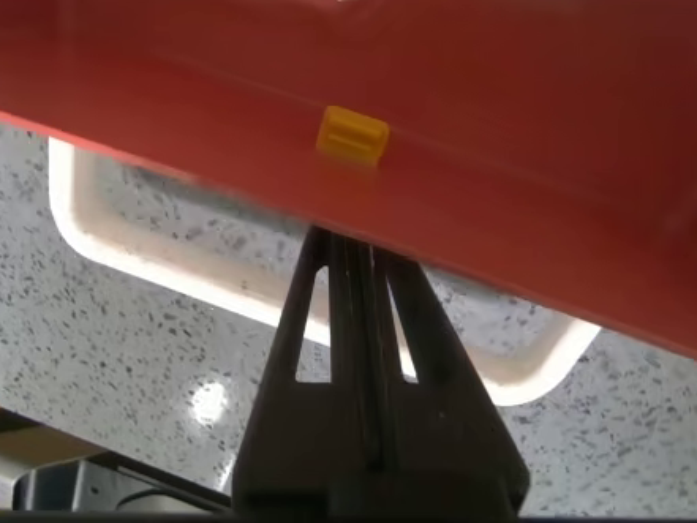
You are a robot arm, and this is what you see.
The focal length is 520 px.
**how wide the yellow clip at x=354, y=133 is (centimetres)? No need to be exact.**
1 centimetre

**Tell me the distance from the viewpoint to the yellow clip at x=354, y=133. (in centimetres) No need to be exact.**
12 centimetres

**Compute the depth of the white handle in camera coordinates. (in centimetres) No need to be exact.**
15 centimetres

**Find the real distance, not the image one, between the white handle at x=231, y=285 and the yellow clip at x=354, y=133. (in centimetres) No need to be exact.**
6 centimetres

